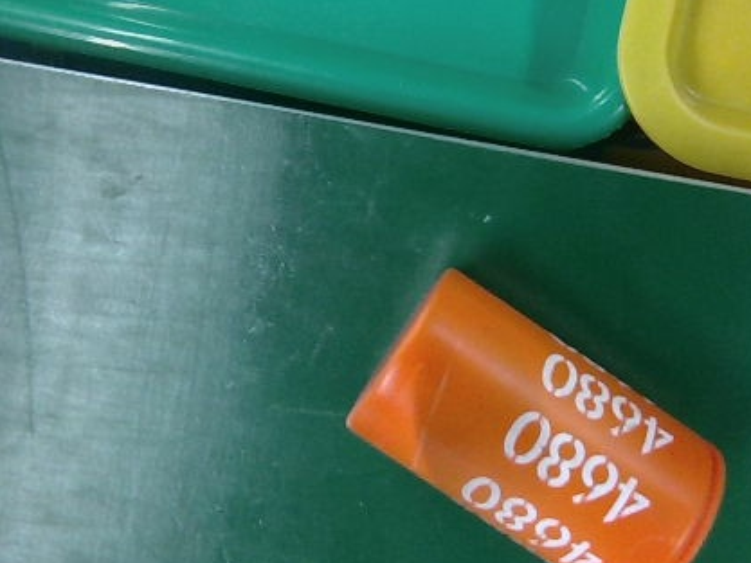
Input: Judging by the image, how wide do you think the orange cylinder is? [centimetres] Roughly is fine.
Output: 4 cm.
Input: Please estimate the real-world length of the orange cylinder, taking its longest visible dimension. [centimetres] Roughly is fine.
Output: 8 cm.
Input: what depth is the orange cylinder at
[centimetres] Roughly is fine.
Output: 19 cm.
